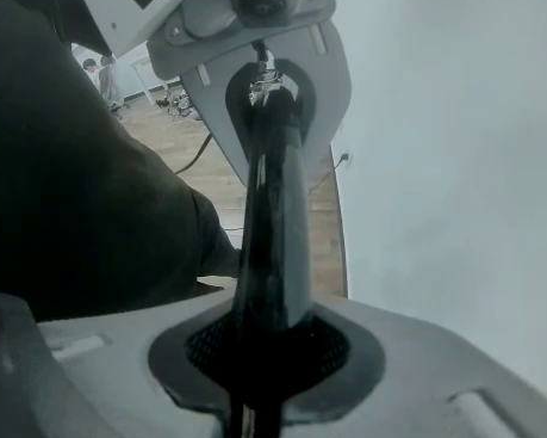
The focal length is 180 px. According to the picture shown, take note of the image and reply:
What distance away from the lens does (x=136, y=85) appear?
212.3cm

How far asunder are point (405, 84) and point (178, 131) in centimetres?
220.3

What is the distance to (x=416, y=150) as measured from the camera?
1.180ft

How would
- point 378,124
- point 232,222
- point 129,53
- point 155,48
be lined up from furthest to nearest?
point 129,53 → point 232,222 → point 378,124 → point 155,48

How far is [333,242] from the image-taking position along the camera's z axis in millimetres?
991

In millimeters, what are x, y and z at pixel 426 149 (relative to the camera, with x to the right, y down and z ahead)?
(356, -150, 323)

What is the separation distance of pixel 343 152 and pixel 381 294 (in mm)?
811

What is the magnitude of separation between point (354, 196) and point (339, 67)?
2.817ft

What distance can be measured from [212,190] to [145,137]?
1408 mm

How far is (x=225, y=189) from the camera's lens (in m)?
1.48

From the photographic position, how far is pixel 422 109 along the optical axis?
30.2cm

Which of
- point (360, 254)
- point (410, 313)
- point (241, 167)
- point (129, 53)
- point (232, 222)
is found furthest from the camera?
point (129, 53)

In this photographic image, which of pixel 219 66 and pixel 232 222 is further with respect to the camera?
pixel 232 222

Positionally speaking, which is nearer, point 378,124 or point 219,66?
point 219,66

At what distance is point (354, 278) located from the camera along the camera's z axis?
2.579ft

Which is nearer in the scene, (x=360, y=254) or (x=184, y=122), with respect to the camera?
(x=360, y=254)

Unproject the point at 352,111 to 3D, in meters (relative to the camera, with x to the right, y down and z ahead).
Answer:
(0.415, -0.551, 0.792)

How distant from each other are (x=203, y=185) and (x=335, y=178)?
3.671ft

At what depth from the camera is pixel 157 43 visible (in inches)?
2.28

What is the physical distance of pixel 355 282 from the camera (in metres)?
0.77

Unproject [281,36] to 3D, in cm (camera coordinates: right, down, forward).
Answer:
(0.4, -8.8, 6.2)

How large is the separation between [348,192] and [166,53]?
99.5cm

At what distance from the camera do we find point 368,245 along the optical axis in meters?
0.67
